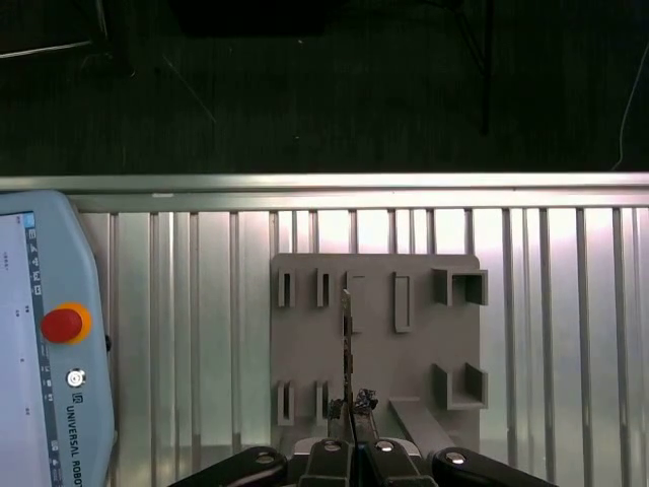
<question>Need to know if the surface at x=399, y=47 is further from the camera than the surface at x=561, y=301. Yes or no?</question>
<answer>yes</answer>
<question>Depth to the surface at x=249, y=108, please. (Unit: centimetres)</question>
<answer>119.4 centimetres</answer>
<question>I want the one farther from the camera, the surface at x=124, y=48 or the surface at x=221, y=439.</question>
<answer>the surface at x=124, y=48</answer>
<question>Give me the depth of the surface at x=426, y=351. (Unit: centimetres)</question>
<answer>39.7 centimetres</answer>
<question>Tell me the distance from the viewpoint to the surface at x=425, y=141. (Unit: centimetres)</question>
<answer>121.1 centimetres</answer>
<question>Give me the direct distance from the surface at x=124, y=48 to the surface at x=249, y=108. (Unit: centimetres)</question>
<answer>41.8 centimetres</answer>
